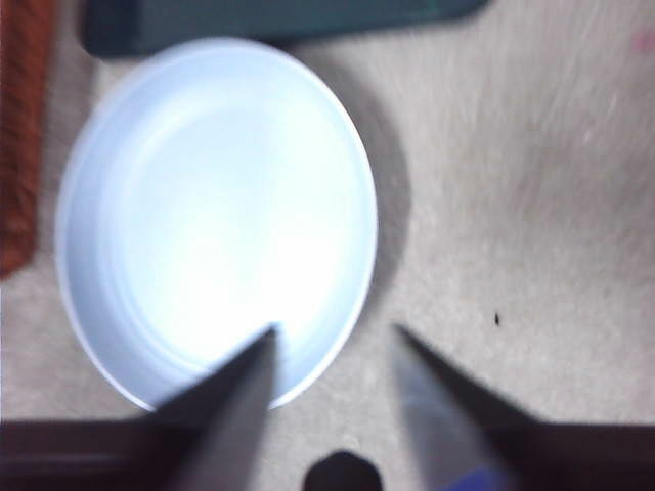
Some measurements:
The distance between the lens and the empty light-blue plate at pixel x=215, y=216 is 26.5 cm.
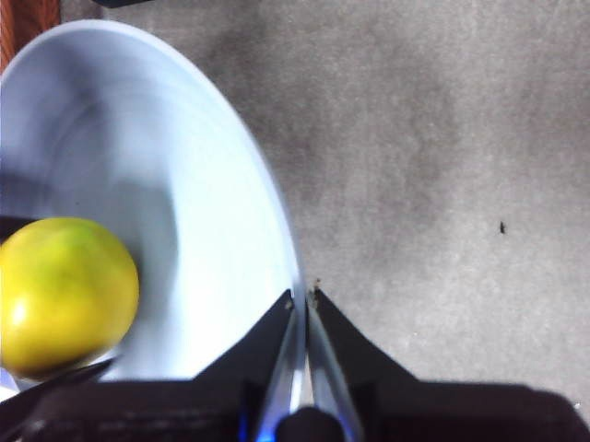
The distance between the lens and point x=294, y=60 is 23.7 cm.
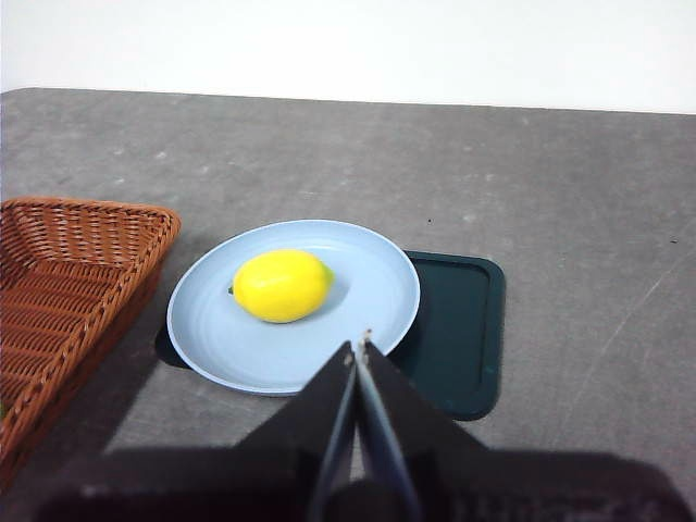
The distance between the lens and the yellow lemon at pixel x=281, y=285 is 36.3 cm.
